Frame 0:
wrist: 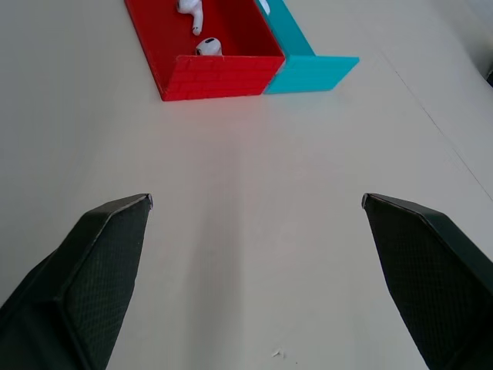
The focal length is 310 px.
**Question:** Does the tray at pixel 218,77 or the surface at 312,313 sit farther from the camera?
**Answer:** tray at pixel 218,77

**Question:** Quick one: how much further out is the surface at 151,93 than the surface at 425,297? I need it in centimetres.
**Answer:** 11.6

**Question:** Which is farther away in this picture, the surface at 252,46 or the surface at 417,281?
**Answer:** surface at 252,46

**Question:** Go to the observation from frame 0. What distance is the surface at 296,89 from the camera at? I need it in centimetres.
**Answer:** 24.0

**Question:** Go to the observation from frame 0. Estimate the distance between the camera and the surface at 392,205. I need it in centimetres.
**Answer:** 8.4

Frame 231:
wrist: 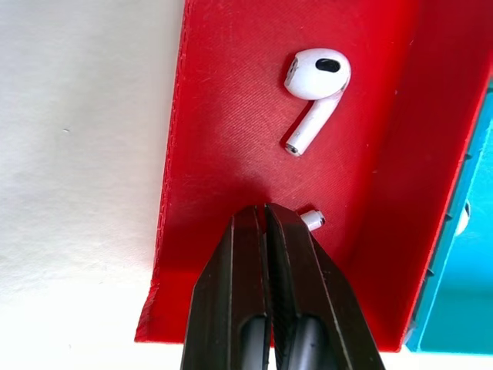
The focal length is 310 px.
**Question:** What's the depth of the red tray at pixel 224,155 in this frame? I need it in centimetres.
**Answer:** 10.2

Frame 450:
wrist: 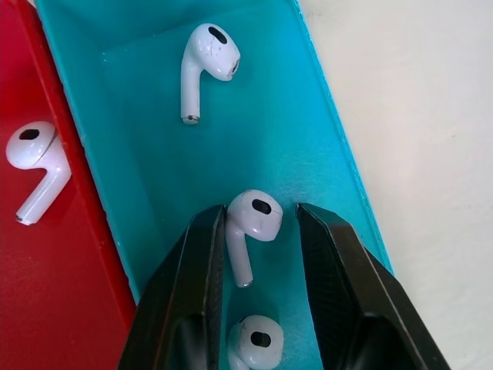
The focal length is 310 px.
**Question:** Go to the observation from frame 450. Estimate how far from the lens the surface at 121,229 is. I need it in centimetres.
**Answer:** 7.8

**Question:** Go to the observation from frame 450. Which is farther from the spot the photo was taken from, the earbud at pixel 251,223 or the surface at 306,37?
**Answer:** surface at 306,37

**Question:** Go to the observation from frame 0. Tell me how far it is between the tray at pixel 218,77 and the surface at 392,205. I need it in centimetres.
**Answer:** 13.7

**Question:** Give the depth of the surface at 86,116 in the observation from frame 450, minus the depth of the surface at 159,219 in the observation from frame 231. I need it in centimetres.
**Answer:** -2.4

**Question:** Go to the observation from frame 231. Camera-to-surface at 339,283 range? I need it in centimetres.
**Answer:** 6.3

